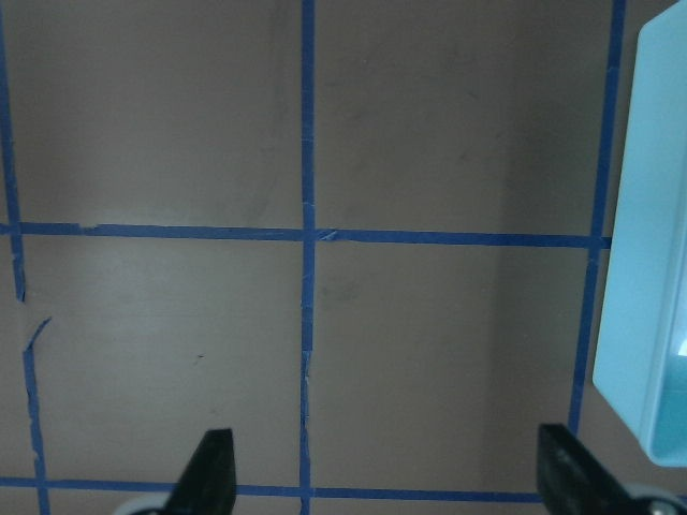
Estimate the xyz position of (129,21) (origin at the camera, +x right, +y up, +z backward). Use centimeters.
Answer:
(-16.6, 18.1, -38.2)

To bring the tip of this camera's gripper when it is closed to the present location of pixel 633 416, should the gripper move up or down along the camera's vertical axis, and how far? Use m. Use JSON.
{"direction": "down", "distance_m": 0.059}

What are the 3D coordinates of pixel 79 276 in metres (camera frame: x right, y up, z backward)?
(-0.226, -0.016, -0.425)

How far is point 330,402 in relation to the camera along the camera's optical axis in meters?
0.45

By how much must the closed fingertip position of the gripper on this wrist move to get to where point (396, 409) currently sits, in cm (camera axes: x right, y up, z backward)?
(3.4, -7.8, -28.8)

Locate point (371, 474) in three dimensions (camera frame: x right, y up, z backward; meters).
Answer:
(0.024, -0.201, -0.462)

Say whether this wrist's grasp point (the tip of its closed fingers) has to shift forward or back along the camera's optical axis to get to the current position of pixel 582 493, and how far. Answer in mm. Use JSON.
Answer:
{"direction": "back", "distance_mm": 43}

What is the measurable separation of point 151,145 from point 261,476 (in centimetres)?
31.0

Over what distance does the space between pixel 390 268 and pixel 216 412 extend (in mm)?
204

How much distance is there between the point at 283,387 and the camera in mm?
445

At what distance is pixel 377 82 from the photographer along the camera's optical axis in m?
0.39

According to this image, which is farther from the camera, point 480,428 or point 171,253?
point 480,428

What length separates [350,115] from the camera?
0.40 m

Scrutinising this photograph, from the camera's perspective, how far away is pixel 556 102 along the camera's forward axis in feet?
1.29

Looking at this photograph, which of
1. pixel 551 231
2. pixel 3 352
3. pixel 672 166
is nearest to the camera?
pixel 672 166

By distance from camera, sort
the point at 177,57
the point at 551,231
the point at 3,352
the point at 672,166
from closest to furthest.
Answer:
1. the point at 672,166
2. the point at 177,57
3. the point at 551,231
4. the point at 3,352

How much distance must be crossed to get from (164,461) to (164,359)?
10.1 cm

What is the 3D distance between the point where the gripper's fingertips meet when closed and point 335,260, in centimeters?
26.7

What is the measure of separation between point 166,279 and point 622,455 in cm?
43.8

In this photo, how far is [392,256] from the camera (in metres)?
0.42

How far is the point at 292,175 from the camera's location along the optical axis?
1.332 feet

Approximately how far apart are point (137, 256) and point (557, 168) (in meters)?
0.35

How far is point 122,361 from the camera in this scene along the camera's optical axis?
44.1 cm

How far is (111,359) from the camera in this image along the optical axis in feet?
1.45

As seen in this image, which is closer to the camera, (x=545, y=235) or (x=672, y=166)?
(x=672, y=166)

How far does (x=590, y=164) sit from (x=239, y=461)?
400mm
